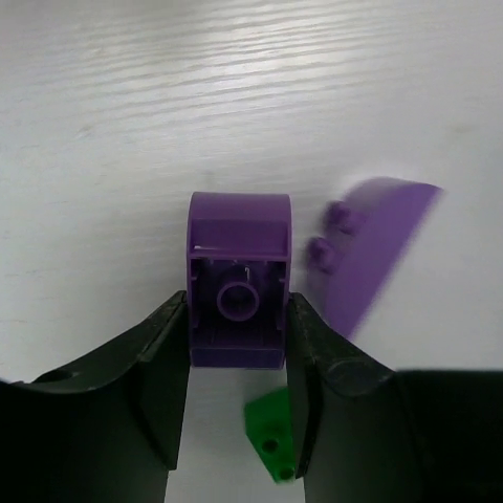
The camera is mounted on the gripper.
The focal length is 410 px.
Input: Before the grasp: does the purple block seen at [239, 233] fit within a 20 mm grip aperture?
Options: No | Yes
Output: No
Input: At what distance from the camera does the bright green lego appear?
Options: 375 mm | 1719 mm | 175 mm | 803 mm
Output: 175 mm
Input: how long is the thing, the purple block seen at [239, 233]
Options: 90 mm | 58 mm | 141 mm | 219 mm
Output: 58 mm
